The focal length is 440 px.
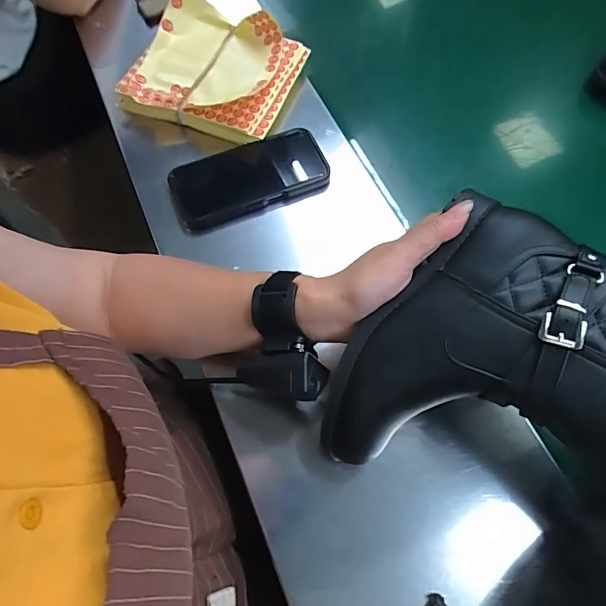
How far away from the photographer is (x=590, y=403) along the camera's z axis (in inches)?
10.26

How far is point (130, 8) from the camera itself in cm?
60.9

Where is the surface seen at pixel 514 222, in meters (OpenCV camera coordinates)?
(0.151, -0.057, 0.310)

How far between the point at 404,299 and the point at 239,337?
0.13m

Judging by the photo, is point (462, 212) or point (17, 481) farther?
point (462, 212)

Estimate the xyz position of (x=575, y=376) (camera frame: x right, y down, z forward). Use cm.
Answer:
(16.6, 4.5, 26.4)

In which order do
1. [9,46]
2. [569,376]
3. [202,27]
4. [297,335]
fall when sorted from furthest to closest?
[9,46], [202,27], [297,335], [569,376]

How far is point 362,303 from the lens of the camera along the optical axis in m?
0.30

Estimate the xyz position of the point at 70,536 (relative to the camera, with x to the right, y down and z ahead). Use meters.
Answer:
(-0.114, 0.114, 0.215)

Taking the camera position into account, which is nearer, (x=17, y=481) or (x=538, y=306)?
(x=17, y=481)

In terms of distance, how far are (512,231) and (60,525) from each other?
1.055 ft

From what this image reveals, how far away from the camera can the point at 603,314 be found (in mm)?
273

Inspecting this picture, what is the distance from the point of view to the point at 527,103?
230.6cm

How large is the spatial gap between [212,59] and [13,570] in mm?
525

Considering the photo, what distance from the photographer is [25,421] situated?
0.717ft

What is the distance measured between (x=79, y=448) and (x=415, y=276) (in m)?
0.24

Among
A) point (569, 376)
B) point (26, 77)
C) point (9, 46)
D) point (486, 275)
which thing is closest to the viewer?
point (569, 376)

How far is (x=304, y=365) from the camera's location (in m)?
0.32

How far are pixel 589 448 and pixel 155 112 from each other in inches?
20.66

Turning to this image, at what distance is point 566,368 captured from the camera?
26.6 centimetres

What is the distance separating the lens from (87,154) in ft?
2.76

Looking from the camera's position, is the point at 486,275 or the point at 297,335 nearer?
the point at 486,275

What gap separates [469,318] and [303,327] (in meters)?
0.12
